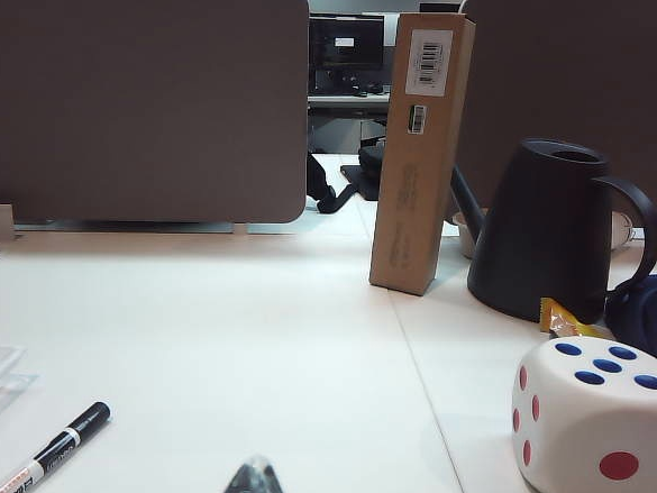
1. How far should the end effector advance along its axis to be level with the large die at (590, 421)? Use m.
0.141 m.
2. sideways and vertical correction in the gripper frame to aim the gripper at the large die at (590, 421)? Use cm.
Right: 16.6 cm and down: 14.2 cm.
